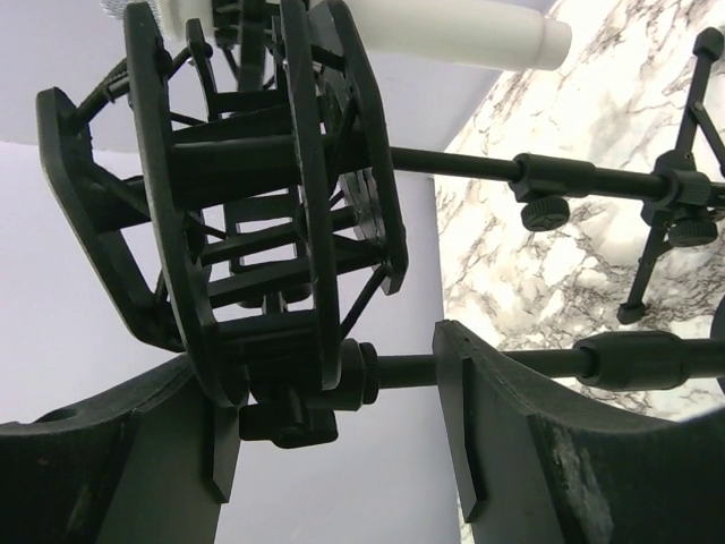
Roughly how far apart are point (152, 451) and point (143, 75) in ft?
0.208

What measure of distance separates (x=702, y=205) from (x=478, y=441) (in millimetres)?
204

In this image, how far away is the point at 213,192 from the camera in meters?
0.080

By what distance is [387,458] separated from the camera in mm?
629

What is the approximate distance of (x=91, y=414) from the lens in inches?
2.96

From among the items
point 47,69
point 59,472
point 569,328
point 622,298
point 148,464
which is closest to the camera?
point 59,472

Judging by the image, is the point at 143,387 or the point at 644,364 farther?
the point at 644,364

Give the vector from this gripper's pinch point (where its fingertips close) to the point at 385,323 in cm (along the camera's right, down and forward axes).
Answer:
(3.7, 5.6, 53.8)

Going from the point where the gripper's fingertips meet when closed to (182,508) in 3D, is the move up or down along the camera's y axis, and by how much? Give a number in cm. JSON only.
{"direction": "down", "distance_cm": 2.8}

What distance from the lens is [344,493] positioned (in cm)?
60.4

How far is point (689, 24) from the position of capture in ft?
0.989

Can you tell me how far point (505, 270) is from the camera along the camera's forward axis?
507 millimetres

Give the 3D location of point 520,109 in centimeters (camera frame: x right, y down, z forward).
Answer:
(17.3, -18.4, 49.3)

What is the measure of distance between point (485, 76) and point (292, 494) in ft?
1.955

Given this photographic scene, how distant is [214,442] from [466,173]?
157mm

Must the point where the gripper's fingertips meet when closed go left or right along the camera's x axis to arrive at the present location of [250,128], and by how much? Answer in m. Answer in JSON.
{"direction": "left", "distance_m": 0.019}

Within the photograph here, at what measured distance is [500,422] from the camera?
0.084 m

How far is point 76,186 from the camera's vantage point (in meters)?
0.074

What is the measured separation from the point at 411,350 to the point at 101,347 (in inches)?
17.04

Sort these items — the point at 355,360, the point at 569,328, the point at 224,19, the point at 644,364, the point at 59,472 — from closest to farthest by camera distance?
the point at 59,472, the point at 355,360, the point at 644,364, the point at 224,19, the point at 569,328

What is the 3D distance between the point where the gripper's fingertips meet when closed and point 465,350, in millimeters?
48

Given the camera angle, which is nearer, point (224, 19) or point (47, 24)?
point (224, 19)

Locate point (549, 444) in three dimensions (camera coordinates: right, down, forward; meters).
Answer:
(0.026, 0.024, 0.062)

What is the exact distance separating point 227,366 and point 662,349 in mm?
170

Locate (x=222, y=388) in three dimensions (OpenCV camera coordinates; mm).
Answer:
(-29, 23, 89)

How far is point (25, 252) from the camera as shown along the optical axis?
59.4 centimetres

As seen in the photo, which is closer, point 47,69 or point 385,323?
point 47,69
